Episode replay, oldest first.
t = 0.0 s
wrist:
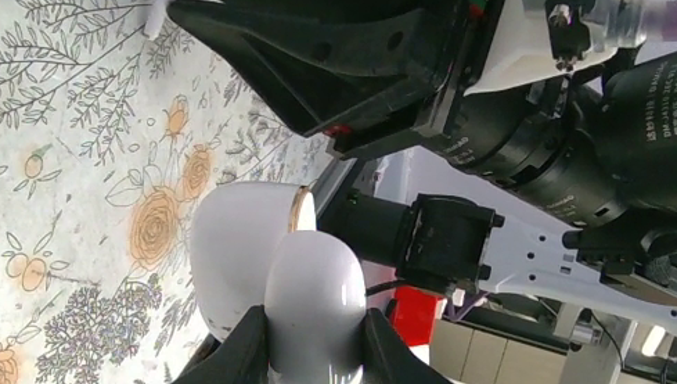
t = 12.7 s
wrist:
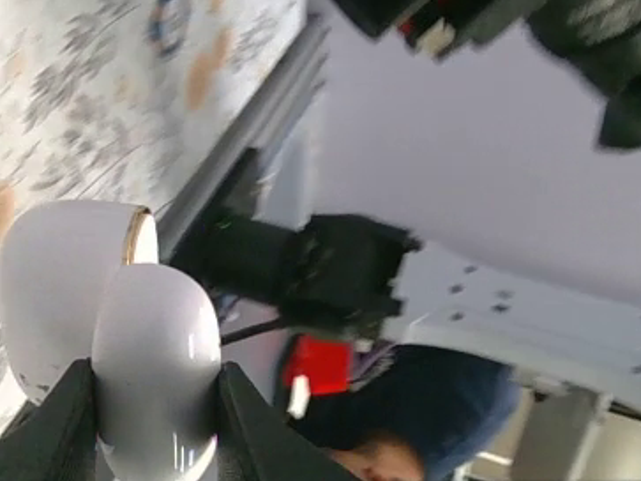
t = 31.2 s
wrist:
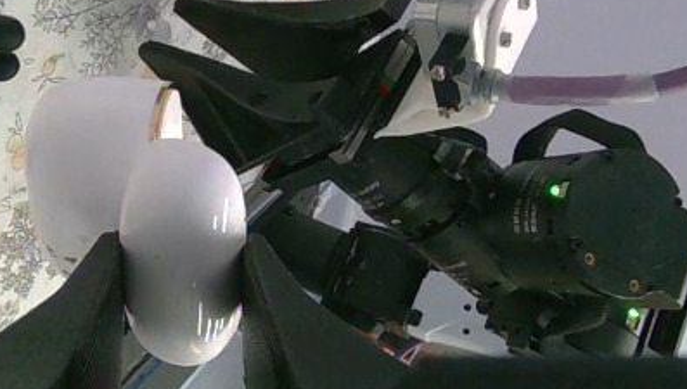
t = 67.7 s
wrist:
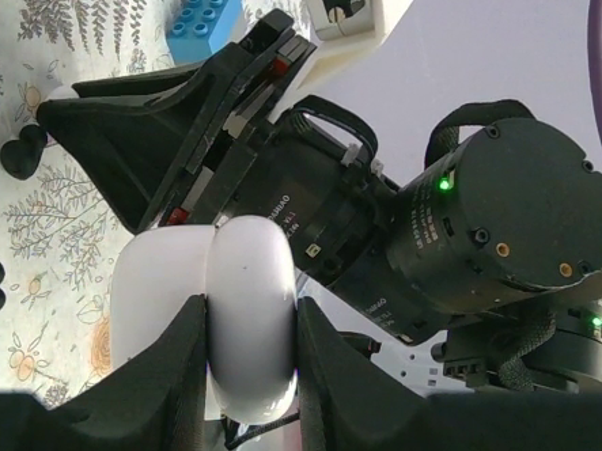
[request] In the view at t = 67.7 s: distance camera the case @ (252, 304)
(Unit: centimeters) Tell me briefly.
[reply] About 13.7 centimetres.
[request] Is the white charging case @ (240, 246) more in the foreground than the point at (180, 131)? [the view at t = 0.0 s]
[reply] Yep
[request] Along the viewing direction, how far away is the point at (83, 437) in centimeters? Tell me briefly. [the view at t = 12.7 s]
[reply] Estimated at 10.7 centimetres.
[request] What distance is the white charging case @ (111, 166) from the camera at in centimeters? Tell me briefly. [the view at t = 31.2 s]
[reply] Roughly 13.4 centimetres from the viewpoint.
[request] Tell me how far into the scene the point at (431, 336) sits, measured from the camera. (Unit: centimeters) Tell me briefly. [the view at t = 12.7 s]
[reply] 52.1 centimetres, roughly.
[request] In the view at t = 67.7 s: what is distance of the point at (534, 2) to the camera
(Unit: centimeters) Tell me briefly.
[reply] Approximately 71.7 centimetres.
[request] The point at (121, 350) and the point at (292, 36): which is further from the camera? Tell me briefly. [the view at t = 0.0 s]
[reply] Farther: the point at (121, 350)
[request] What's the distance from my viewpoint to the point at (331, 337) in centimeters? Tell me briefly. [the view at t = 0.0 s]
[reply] Around 12.8 centimetres.
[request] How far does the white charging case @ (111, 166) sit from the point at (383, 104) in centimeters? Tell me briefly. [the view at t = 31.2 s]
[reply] About 18.9 centimetres apart.
